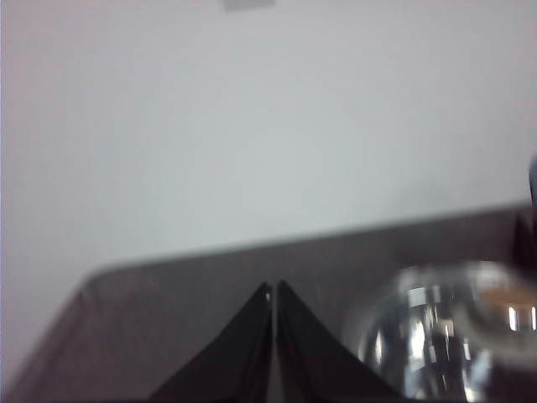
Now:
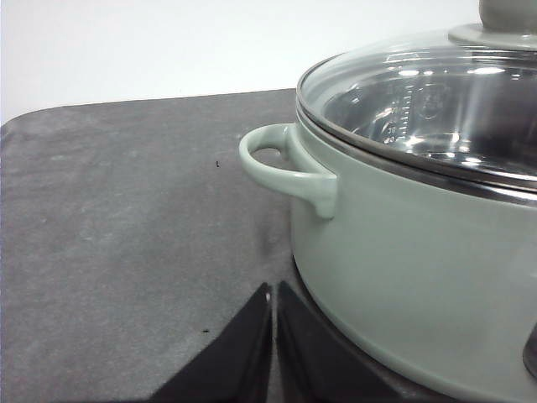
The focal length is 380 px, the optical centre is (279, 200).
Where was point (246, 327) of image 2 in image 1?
on the gripper
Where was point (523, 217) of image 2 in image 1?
out of view
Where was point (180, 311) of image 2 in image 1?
out of view
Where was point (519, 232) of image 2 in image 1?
out of view
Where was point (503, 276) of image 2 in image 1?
out of view
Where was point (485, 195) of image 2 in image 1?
out of view
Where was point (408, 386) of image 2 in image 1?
out of view
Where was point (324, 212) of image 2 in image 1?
out of view
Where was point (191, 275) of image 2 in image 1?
out of view
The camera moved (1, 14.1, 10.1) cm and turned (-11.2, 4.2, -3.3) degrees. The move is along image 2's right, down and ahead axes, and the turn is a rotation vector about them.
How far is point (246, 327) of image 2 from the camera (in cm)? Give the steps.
Match in image 1: it moves with the camera, so can't triangulate
Depth by eye ~ 9.5 cm
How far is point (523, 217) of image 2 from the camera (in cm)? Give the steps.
Match in image 1: out of view, so can't triangulate
Depth by eye ~ 13.2 cm
